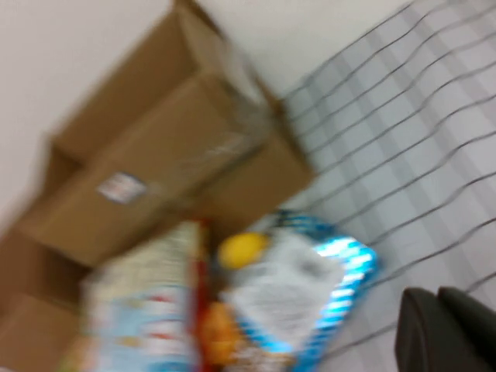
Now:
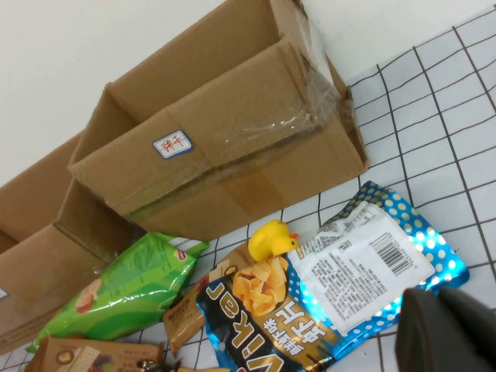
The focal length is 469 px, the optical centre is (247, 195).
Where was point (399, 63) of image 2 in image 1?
[329, 69]
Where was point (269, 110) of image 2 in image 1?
[203, 139]
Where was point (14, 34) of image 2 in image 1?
out of view
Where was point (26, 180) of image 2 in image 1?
out of view
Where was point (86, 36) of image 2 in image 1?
[17, 91]
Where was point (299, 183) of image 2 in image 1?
[250, 202]
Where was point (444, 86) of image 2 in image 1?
[372, 85]
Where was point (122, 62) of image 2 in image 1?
[58, 111]
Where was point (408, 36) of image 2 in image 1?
[332, 41]
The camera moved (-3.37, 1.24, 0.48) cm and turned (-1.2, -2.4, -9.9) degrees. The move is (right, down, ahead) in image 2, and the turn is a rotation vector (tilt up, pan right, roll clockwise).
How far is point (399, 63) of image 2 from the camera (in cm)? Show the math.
In image 1: (329, 69)
Lens distortion: small
Corrected for the turn = (329, 69) rotated by (1.2, 2.4, 9.9) degrees = (372, 75)
Parallax in x = 372 - 399 = -27 px
Pixels from centre = 372 - 247 = 125 px
Depth = (focal length * move right - pixels from centre * move ahead) / parallax = (469 * (-3.37) - 125 * 0.48) / (-27) = (-1580.53 - 60) / (-27) = -1640.53 / (-27) = 60.8 cm
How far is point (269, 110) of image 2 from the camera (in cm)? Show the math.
In image 1: (203, 139)
Lens distortion: small
Corrected for the turn = (203, 139) rotated by (1.2, 2.4, 9.9) degrees = (234, 124)
Parallax in x = 234 - 269 = -35 px
Pixels from centre = 234 - 247 = -13 px
Depth = (focal length * move right - pixels from centre * move ahead) / parallax = (469 * (-3.37) - (-13) * 0.48) / (-35) = (-1580.53 - (-6.24)) / (-35) = -1574.29 / (-35) = 45.0 cm
